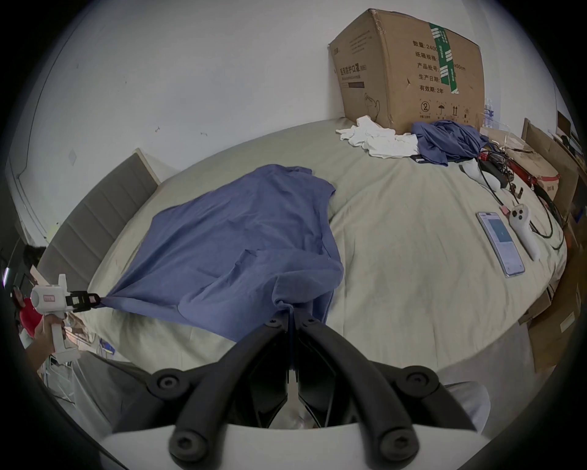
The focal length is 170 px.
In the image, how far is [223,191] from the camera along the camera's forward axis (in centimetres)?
47.0

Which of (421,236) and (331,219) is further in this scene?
(331,219)

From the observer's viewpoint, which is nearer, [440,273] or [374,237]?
[440,273]

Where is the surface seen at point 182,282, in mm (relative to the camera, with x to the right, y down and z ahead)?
(-210, 89, 280)

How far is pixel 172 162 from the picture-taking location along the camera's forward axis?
105.7 centimetres

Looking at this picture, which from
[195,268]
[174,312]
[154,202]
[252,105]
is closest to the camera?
[174,312]

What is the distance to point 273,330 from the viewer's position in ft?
0.259

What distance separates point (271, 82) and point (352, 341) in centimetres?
118.5

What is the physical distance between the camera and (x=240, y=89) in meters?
0.766

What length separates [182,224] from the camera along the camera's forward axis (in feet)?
1.339

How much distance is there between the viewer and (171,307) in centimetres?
23.8

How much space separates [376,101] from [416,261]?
23.54 inches

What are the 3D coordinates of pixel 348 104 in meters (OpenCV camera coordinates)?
(0.306, -0.726, 0.757)

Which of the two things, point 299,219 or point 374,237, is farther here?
point 299,219

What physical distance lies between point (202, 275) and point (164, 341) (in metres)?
0.143

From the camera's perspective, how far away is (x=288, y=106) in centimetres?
87.0

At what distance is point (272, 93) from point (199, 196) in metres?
0.787

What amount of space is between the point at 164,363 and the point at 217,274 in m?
0.188

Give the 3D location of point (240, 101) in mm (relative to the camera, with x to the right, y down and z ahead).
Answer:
(-326, -814, 824)

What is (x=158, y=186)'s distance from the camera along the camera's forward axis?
109.8cm

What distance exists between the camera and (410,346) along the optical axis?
0.469 ft

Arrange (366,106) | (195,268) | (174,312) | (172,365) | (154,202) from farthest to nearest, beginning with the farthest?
(154,202), (366,106), (195,268), (174,312), (172,365)

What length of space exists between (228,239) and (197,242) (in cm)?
8.8
